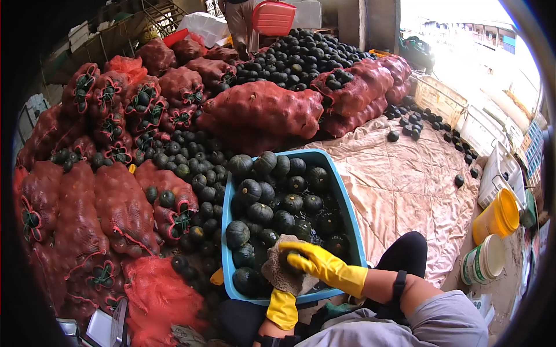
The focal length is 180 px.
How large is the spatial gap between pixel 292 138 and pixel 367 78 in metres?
0.694

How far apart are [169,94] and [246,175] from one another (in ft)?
3.758

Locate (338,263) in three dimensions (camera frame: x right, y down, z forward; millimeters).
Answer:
(135, 232, 384)

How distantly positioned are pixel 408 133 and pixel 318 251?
131.7 cm

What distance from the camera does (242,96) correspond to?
103.2cm

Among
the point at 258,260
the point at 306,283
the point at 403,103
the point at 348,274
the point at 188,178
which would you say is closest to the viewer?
the point at 348,274

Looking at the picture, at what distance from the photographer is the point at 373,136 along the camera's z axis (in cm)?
118.3

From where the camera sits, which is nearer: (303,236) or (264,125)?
(303,236)

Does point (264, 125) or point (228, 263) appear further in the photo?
point (264, 125)

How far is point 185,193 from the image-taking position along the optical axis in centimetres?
86.4

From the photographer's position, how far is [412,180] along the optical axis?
37.48 inches

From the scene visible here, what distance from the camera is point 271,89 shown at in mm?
1098

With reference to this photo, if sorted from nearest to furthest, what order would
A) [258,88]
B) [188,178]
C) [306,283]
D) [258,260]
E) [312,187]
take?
1. [306,283]
2. [258,260]
3. [312,187]
4. [188,178]
5. [258,88]

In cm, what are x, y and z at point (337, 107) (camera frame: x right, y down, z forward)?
(35.5, -41.9, 110.4)

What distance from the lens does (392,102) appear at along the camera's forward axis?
4.356 ft

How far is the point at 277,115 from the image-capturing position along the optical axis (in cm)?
101.9

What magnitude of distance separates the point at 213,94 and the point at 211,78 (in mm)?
154

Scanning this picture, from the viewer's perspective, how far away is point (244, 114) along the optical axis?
104.0 centimetres

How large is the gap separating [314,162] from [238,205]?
35.7 cm

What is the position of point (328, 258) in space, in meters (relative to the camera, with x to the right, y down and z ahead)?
(0.110, 0.219, 0.396)

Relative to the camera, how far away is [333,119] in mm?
1191

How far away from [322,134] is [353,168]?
1.064ft

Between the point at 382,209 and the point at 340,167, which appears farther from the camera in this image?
the point at 340,167
